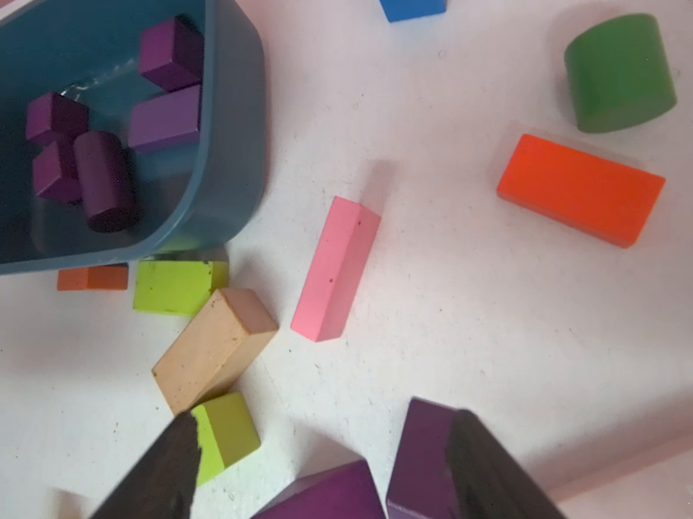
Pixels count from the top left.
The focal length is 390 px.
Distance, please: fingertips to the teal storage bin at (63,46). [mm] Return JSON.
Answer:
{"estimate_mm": 318}
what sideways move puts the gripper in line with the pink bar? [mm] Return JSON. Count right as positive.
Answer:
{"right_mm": 10}
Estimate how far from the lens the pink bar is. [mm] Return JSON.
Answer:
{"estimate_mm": 174}
